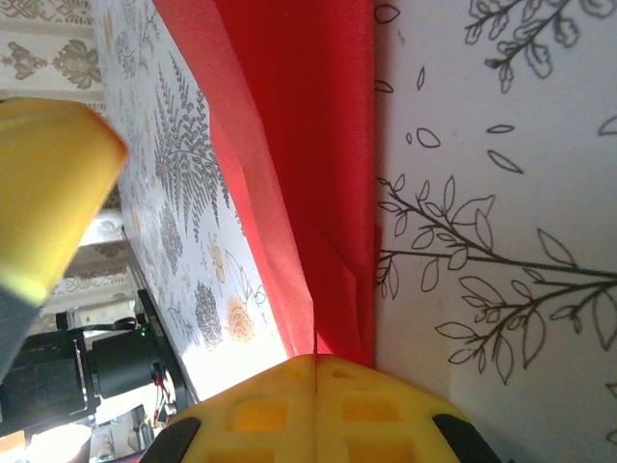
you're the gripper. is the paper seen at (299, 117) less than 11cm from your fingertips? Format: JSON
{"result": true}
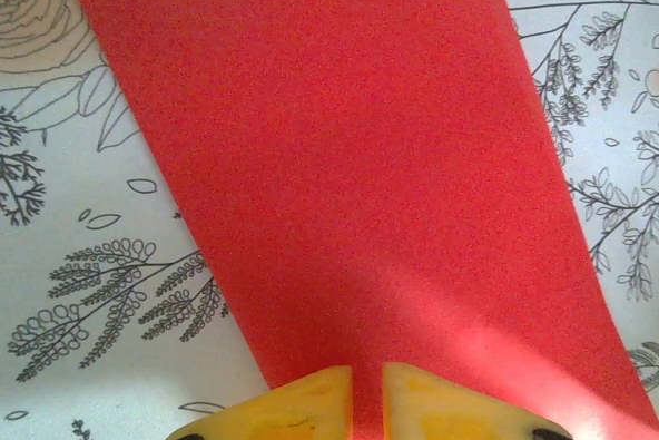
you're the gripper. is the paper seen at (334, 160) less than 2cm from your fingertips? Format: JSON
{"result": false}
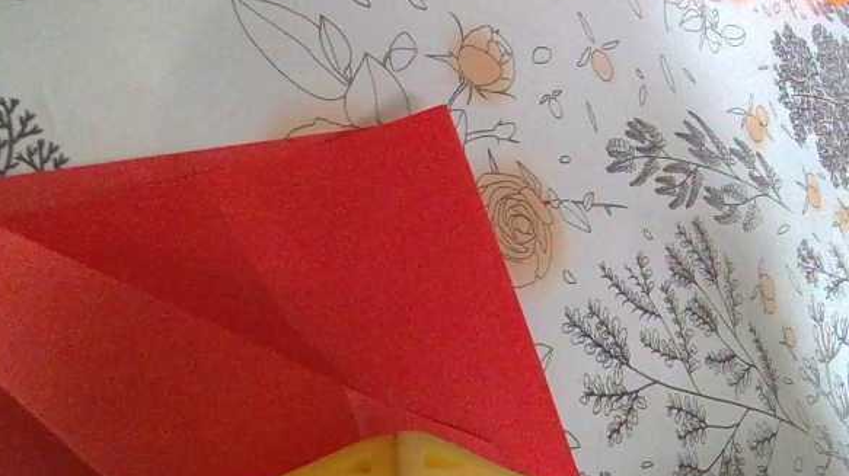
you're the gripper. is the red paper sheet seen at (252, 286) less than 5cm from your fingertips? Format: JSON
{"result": true}
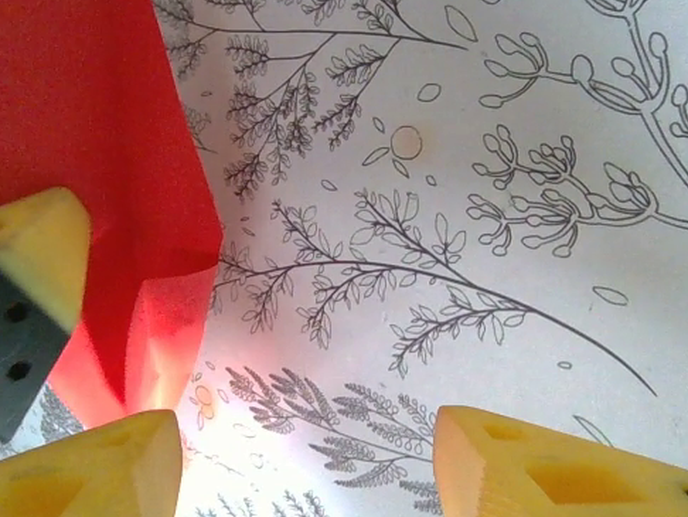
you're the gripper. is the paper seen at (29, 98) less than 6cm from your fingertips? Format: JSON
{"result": false}
